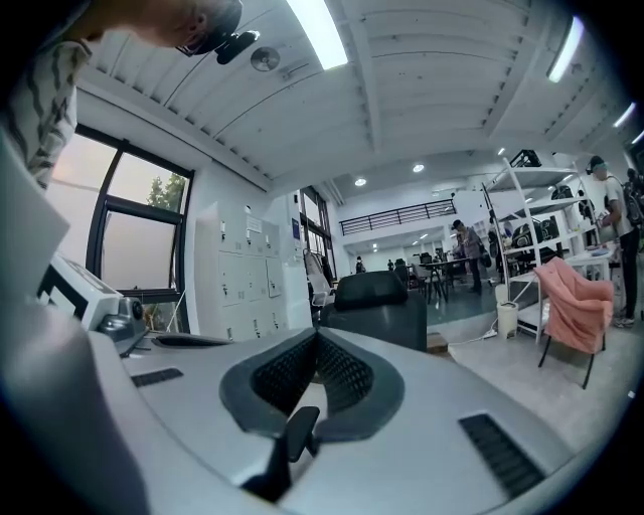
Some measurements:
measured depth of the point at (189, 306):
1.218 m
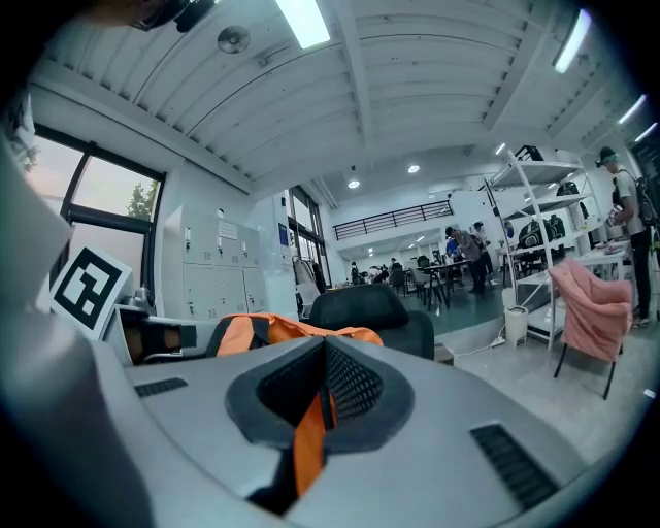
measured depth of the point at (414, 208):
4.722 m
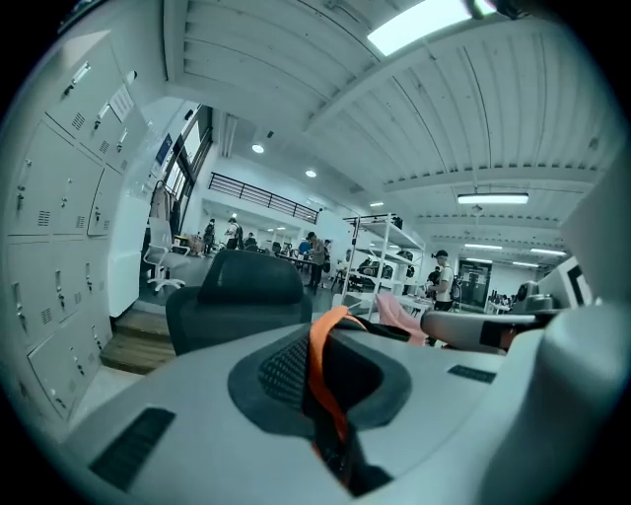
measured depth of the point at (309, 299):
0.629 m
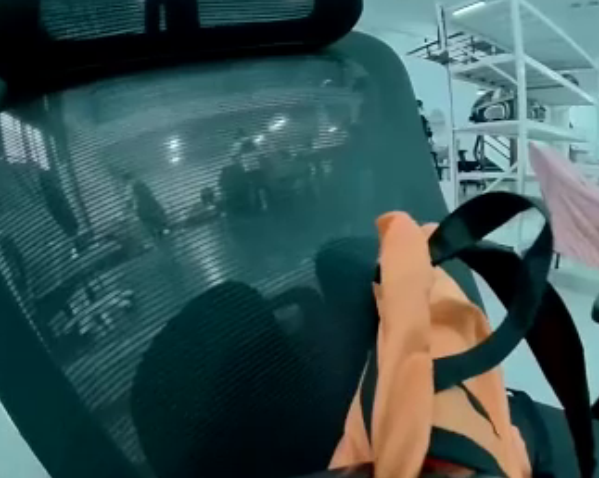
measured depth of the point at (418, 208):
0.312 m
